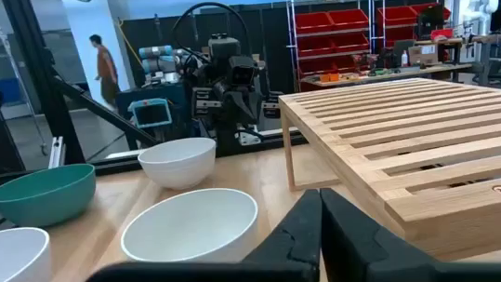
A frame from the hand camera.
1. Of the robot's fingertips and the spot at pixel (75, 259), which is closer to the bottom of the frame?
The spot at pixel (75, 259) is closer to the bottom edge than the robot's fingertips.
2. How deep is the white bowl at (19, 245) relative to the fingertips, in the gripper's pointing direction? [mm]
Close to 191 mm.
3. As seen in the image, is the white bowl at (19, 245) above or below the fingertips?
The white bowl at (19, 245) appears below the fingertips in the image.
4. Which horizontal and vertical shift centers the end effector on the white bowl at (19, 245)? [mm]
327 mm left and 173 mm down in the gripper's frame.
